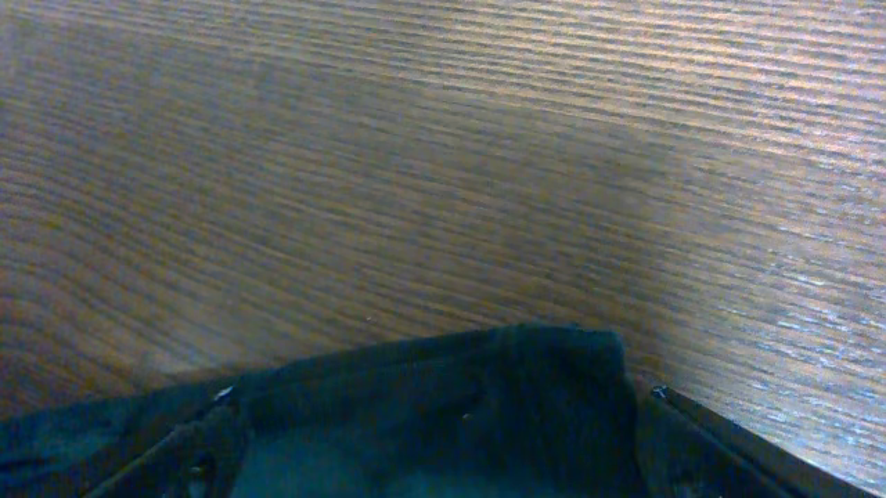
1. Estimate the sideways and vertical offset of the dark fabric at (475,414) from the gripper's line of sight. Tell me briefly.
0.9 cm to the right and 0.8 cm down.
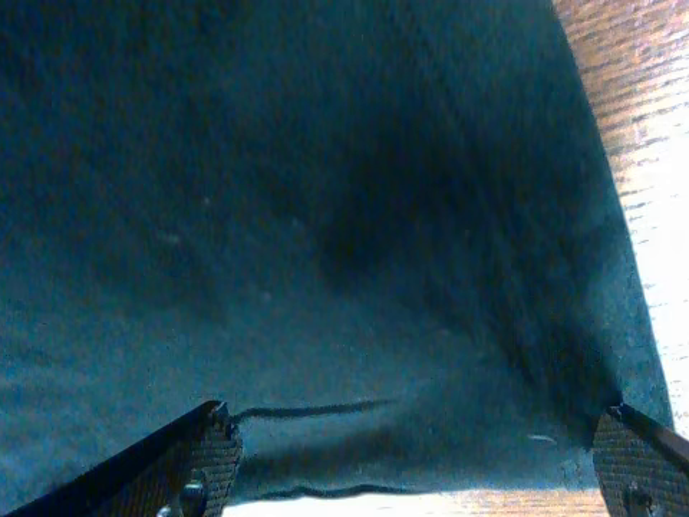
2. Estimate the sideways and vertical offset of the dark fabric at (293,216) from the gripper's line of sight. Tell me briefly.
2.6 cm to the left and 3.7 cm up.
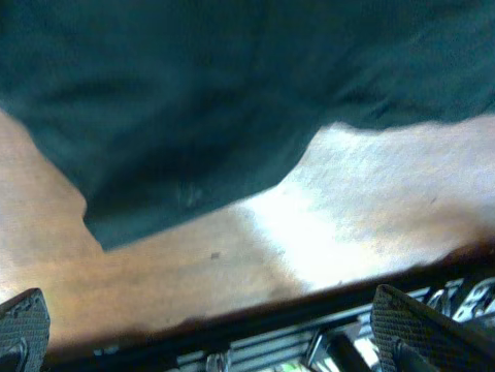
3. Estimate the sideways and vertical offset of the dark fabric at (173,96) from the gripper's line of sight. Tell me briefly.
1.7 cm to the left and 4.1 cm up.
